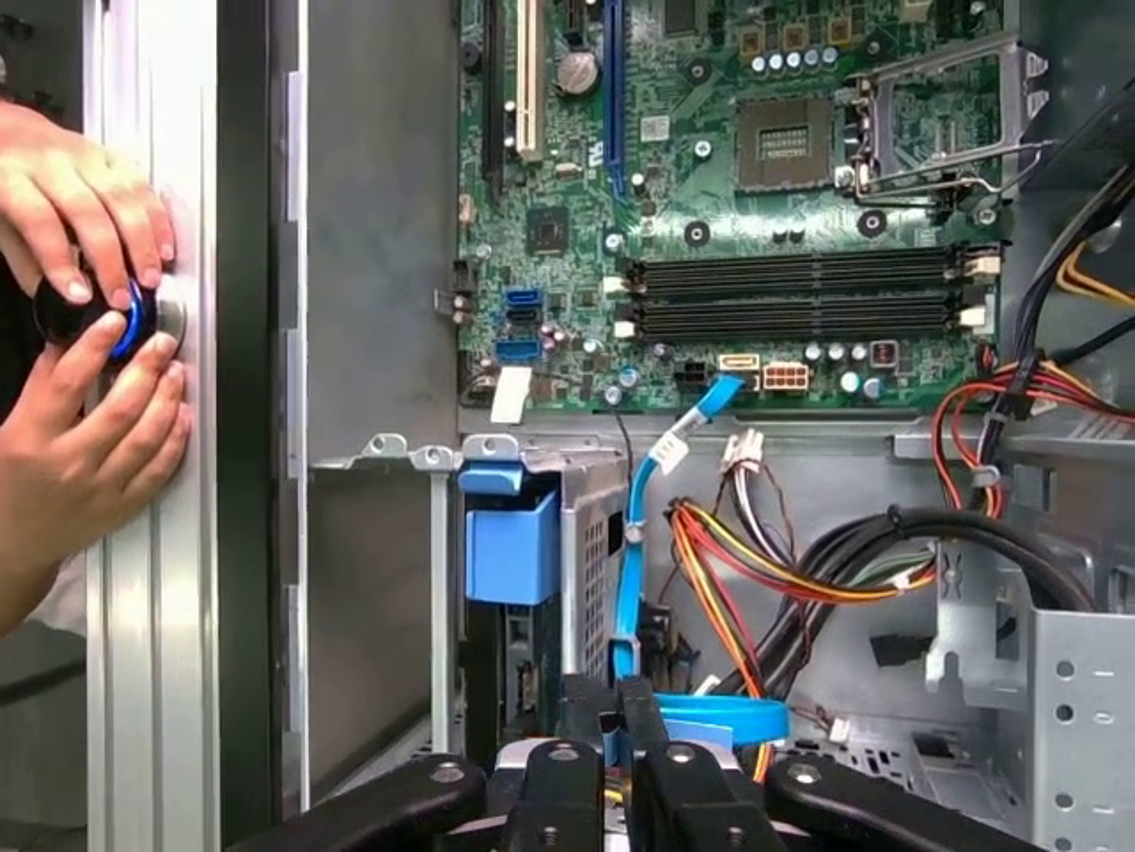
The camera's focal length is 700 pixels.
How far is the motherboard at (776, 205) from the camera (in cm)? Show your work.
Real size ~ 24.3 cm
Opposite edges: (460, 205), (1006, 205)
Size in pixels = 1006 - 460 = 546 px
Distance from the camera = focal length * real size / size in pixels = 700 * 24.3 / 546 = 31.2 cm
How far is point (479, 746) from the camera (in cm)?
20.7
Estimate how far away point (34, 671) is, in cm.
126.9
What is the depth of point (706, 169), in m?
0.321
